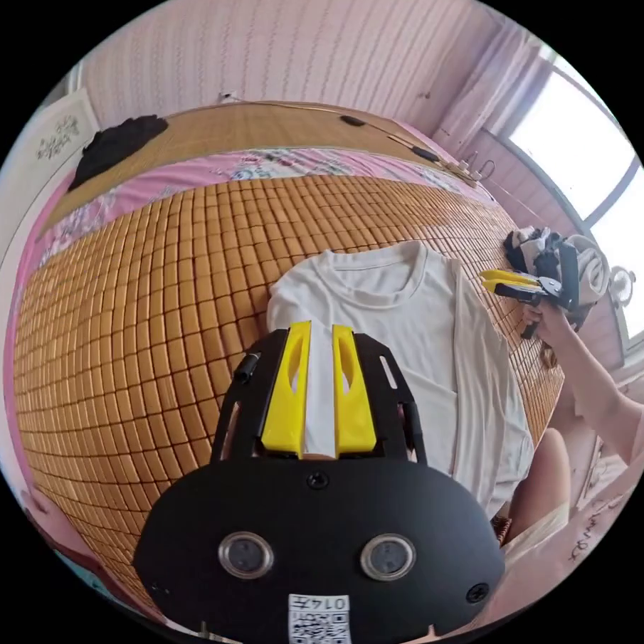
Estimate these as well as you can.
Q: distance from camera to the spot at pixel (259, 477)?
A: about 45 mm
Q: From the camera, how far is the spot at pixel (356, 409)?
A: about 72 mm
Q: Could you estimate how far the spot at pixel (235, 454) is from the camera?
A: about 55 mm
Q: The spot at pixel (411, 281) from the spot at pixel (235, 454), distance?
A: about 394 mm
